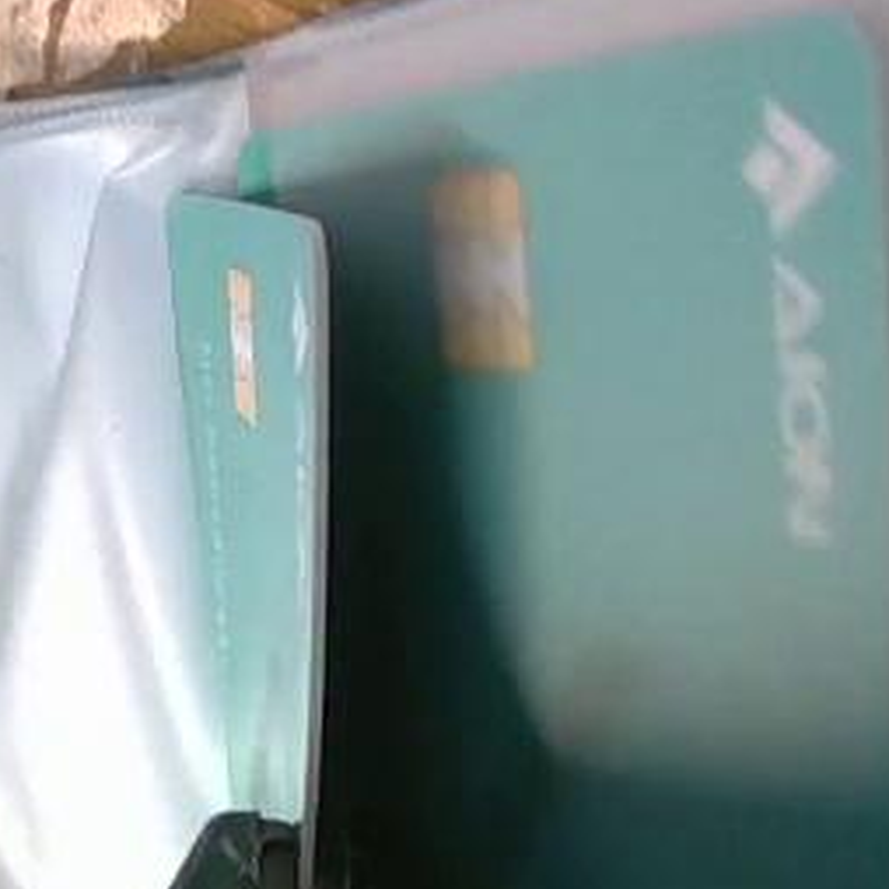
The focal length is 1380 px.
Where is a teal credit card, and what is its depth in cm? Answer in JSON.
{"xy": [243, 260], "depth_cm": 9.9}
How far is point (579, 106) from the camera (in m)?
0.078
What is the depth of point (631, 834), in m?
0.083
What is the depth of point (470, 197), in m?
0.087
